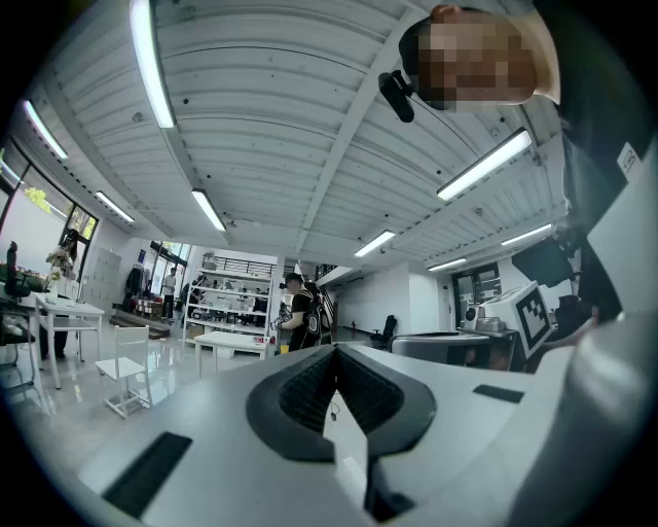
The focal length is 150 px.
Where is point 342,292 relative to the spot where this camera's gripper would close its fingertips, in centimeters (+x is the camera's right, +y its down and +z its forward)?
(43.7, 102.2, 629.0)

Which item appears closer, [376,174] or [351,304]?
[376,174]

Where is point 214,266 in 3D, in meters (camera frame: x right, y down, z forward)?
(-2.969, -0.029, 3.346)

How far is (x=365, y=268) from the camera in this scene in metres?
4.981

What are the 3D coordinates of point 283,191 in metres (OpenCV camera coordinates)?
(-0.753, -1.158, 2.180)

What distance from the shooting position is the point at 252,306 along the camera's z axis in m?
3.381

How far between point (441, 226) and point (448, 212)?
67.8cm

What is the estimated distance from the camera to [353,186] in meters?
2.018

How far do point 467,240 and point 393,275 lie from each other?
7.881 ft

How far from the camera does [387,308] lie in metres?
4.864

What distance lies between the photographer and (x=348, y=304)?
6364 millimetres

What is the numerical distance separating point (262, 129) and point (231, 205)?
1.661m

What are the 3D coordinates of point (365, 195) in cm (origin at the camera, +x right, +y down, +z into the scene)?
(49.5, -107.7, 215.4)

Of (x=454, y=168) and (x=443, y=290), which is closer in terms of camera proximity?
(x=454, y=168)

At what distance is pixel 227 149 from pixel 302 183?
3.533 ft

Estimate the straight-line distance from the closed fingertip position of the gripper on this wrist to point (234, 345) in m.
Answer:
1.812

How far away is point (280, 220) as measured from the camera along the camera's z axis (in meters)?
2.970

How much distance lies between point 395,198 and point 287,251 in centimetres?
311.7

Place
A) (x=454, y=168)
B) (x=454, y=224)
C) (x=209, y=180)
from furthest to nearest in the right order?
(x=454, y=224)
(x=209, y=180)
(x=454, y=168)

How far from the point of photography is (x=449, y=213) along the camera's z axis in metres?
2.048

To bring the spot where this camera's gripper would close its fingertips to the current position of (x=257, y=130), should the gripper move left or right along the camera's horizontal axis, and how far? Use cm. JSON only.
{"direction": "left", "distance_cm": 79.6}

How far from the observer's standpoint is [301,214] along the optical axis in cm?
275.4

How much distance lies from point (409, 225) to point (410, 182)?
1162 millimetres

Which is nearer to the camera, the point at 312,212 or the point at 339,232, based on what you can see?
the point at 312,212

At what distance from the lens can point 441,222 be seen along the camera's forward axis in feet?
7.469

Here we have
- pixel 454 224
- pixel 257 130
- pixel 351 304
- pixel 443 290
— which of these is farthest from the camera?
pixel 351 304

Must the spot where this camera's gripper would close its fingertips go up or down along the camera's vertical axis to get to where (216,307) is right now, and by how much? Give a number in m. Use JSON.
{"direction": "down", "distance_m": 0.846}
